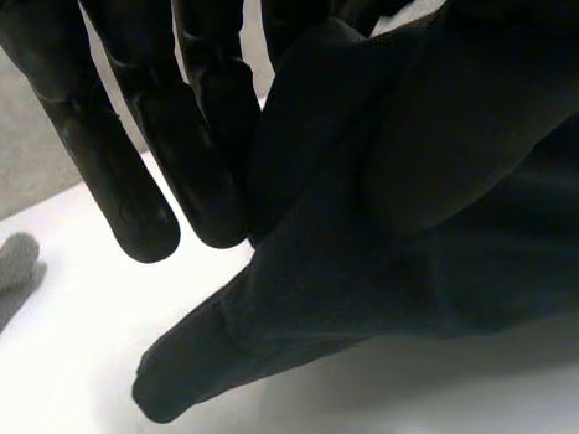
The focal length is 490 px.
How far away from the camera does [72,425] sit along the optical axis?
0.744ft

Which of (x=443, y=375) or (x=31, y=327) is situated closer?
(x=443, y=375)

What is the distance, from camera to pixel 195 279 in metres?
0.319

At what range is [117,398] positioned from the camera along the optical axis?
0.774 feet

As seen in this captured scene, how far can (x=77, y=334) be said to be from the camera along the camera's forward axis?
0.300m

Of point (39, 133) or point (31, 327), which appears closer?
point (31, 327)

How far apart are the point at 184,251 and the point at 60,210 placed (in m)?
0.288

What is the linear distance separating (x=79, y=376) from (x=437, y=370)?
0.618 ft

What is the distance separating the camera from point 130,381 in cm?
24.4

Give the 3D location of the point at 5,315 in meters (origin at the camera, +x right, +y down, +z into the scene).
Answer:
(-0.204, 0.071, 0.338)

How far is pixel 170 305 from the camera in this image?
299 millimetres

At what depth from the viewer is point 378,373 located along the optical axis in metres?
0.209

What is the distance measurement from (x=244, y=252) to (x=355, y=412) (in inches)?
6.40

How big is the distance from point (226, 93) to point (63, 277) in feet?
0.987

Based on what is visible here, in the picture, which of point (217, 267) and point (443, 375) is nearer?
point (443, 375)

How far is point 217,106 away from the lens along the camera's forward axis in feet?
0.481

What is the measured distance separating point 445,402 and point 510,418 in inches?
0.92

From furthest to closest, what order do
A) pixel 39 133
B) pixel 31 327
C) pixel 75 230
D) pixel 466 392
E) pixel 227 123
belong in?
pixel 39 133
pixel 75 230
pixel 31 327
pixel 466 392
pixel 227 123

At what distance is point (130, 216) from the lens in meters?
0.124

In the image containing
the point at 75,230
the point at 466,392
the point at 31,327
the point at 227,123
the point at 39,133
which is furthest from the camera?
the point at 39,133

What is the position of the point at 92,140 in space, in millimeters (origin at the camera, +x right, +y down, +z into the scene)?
(-51, -20, 126)

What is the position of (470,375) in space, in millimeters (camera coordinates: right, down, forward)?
(74, 65, 197)

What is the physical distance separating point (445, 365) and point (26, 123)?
0.603 m
